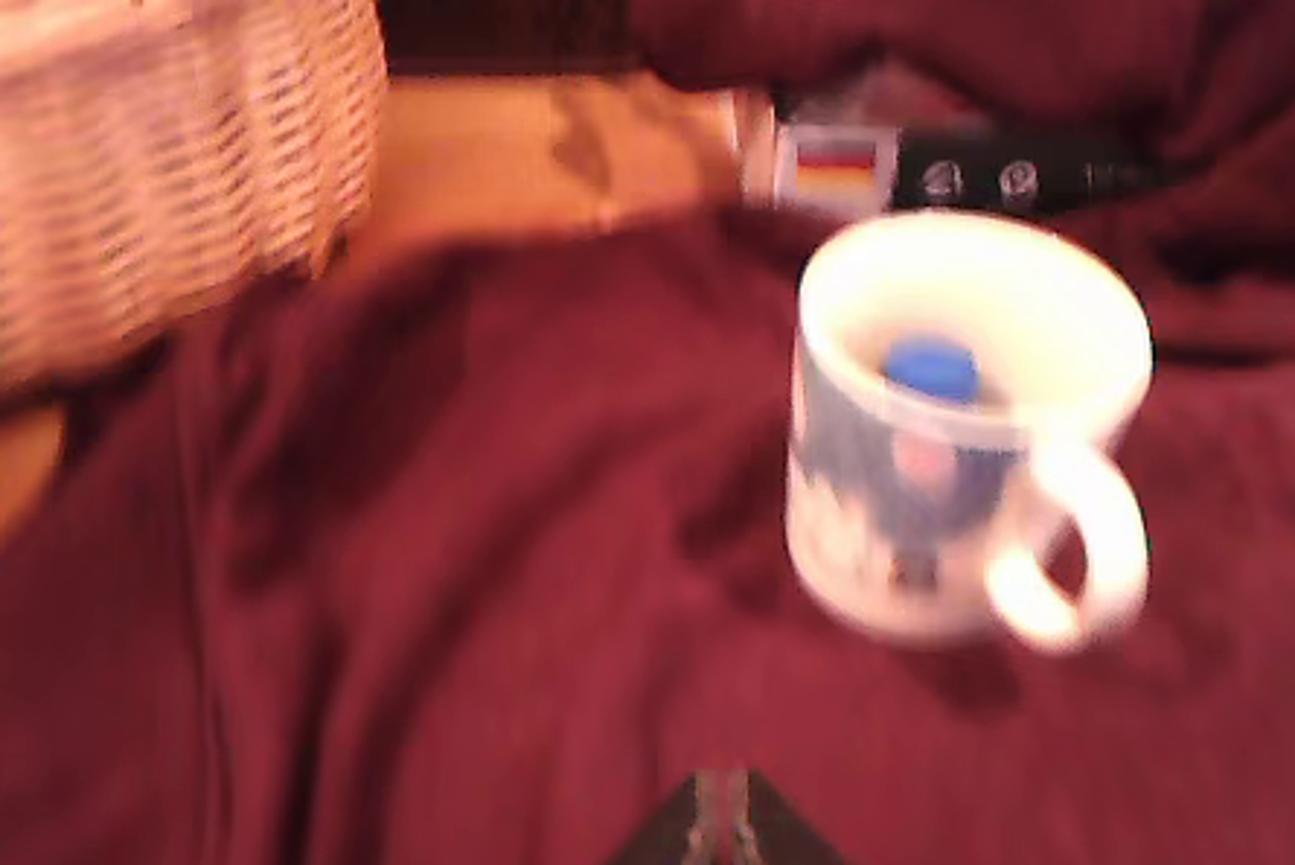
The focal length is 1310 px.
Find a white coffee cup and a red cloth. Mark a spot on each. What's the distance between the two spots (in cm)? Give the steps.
White coffee cup: pixel (964, 496), depth ≈ 30.3 cm
Red cloth: pixel (382, 607), depth ≈ 32.9 cm
Gap across the image ≈ 14.3 cm
Depth gap = 32.9 − 30.3 = 2.6 cm
Distance = √(gap across the image² + depth gap²) = √(14.3² + 2.6²) = 14.5 cm
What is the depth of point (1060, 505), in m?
0.310
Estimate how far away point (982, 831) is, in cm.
30.4
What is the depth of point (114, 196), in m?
0.346
